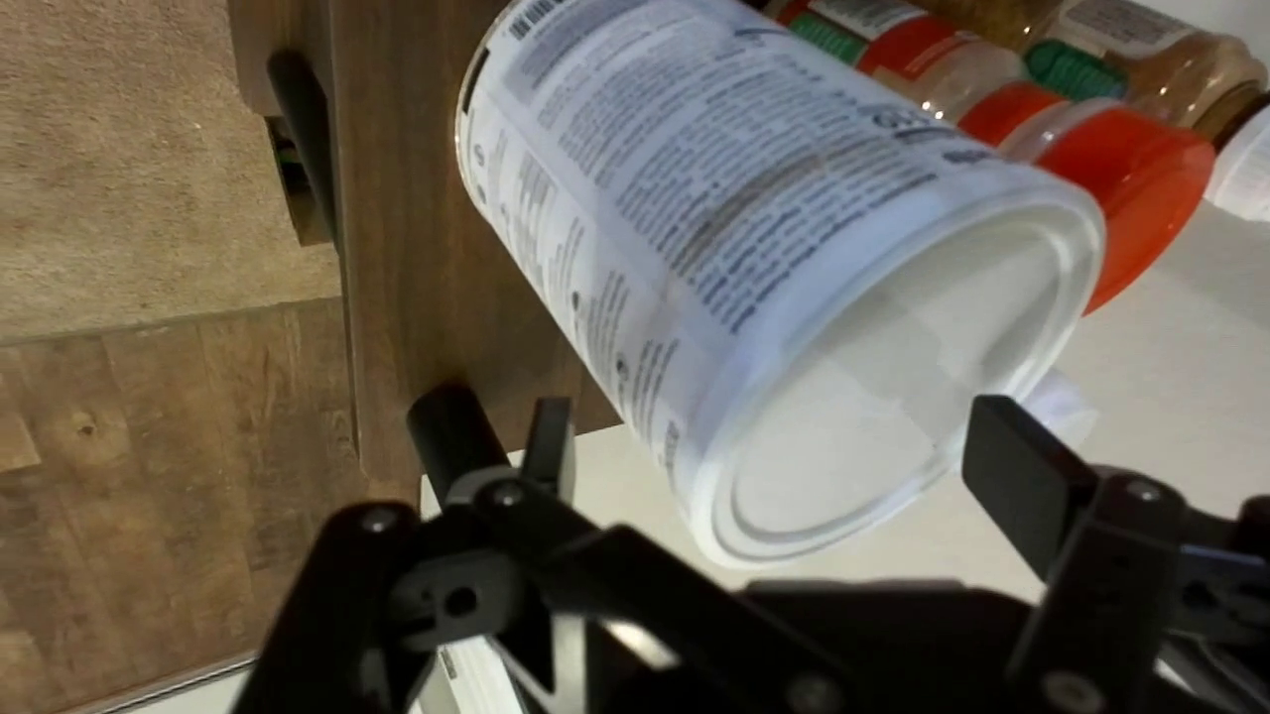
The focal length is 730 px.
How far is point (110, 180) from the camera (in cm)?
121.6
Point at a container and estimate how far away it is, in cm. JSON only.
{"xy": [714, 188], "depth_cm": 13.6}
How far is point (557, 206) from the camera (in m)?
0.168
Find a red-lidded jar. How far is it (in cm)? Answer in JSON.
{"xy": [1140, 179], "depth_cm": 16.0}
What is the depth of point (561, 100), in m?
0.173
